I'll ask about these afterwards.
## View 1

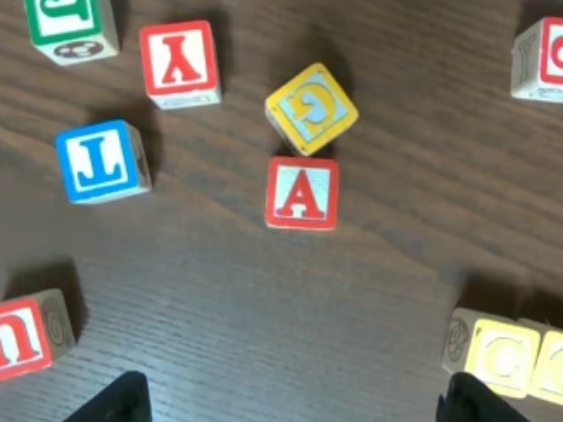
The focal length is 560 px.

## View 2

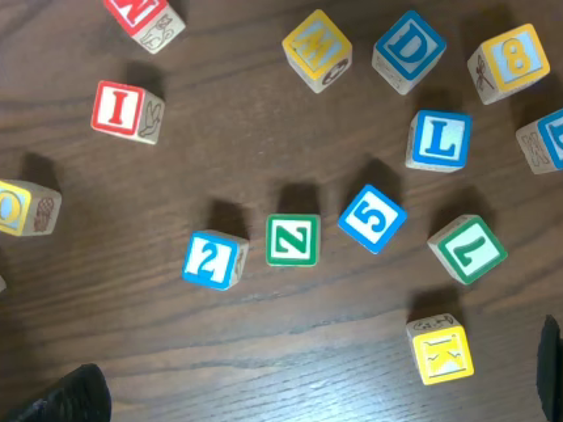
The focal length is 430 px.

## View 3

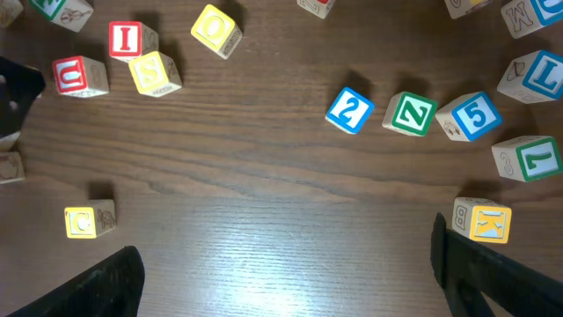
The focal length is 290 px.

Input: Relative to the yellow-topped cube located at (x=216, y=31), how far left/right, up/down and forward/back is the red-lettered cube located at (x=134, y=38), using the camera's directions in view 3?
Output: 7.3 cm to the left, 0.4 cm down and 0.6 cm forward
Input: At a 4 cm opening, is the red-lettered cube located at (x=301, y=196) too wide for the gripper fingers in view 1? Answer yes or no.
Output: No
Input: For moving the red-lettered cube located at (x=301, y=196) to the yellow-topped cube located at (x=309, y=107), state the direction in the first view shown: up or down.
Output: Up
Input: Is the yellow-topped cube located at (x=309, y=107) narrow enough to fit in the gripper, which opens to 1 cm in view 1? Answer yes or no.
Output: No
